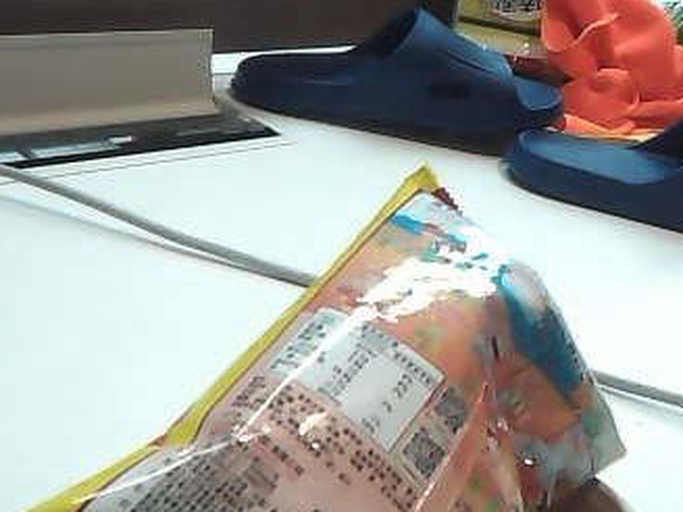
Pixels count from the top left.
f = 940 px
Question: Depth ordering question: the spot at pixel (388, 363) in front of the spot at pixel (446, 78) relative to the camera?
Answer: Yes.

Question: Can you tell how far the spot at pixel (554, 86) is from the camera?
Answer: 89.7cm.

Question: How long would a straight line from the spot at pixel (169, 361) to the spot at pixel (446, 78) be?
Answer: 42.9cm.

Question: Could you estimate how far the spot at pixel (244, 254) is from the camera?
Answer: 55.0cm.

